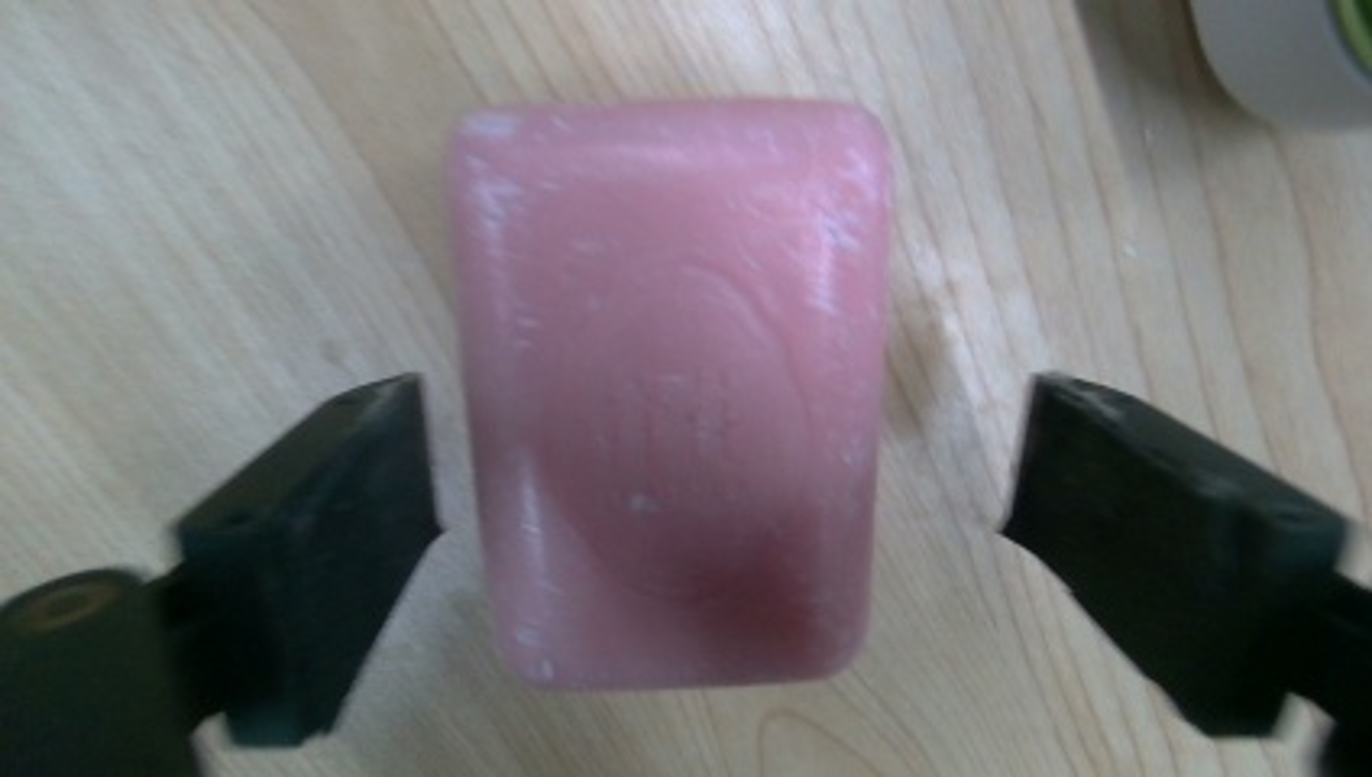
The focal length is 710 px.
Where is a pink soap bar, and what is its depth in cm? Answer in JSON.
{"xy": [674, 390], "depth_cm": 7.0}
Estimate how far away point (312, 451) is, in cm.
6.7
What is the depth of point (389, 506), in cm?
7.6
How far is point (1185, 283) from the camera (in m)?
0.107
